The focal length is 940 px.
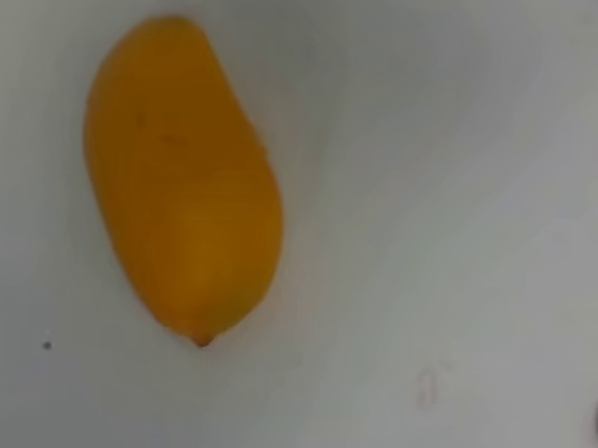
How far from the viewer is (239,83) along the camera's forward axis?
0.376 m

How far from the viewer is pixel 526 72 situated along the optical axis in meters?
0.366

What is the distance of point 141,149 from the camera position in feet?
1.065

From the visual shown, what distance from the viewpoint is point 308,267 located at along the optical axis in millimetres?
360

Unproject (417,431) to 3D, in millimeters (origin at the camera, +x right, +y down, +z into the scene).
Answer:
(43, 76, 346)

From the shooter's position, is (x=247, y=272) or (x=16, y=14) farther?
(x=16, y=14)

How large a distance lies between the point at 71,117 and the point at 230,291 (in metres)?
0.113

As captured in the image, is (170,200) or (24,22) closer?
(170,200)

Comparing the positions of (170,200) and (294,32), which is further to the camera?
(294,32)

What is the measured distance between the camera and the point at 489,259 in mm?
355

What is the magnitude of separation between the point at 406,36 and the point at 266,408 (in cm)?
15.4

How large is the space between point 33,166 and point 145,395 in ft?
0.344

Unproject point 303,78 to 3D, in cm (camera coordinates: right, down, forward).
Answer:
(0.2, -5.7, 37.3)

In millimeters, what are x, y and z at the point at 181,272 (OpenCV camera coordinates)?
(-40, 17, 318)

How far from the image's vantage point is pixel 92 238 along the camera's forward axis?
0.371 meters

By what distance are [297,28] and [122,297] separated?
127 mm

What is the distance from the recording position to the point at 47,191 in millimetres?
377

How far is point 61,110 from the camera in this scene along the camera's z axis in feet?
1.258

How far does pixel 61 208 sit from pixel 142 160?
69 millimetres

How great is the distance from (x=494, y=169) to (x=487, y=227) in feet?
0.073

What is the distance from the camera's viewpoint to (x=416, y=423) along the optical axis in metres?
0.347
